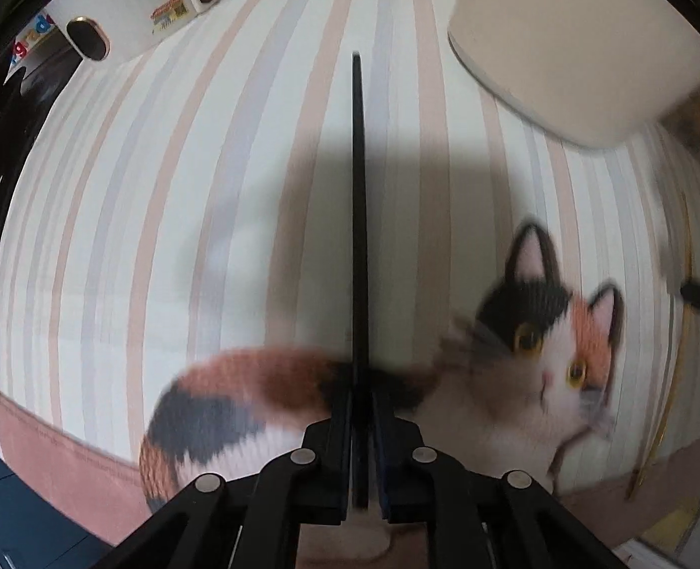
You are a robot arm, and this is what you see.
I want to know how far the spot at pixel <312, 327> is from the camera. 11.9 cm
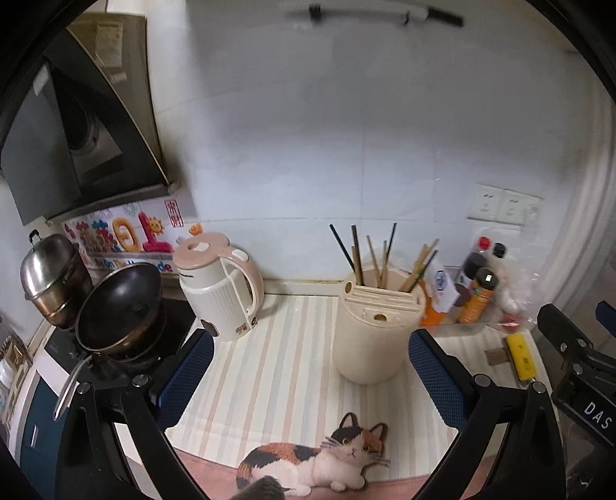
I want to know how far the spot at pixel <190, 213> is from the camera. 53.5 cm
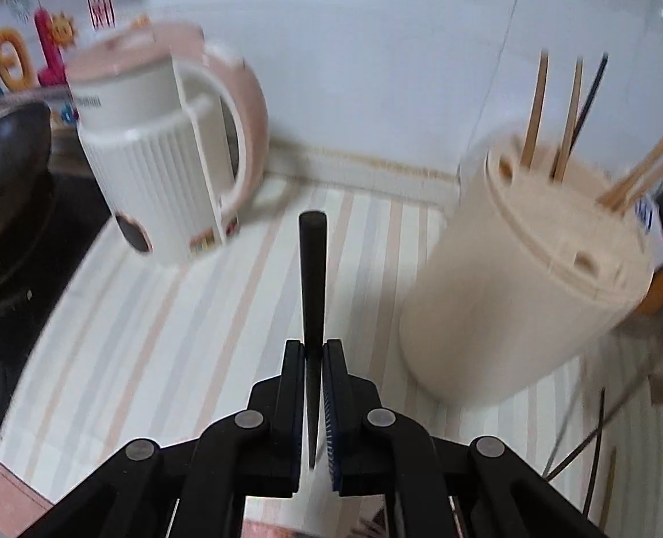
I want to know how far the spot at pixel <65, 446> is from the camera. 24.3 cm
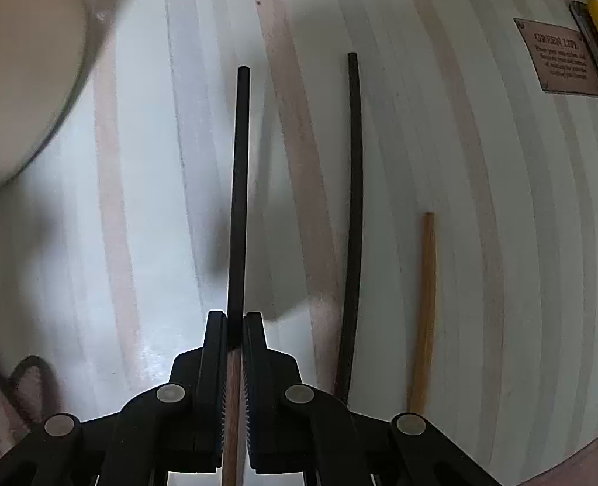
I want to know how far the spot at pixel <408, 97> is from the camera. 16.4 cm
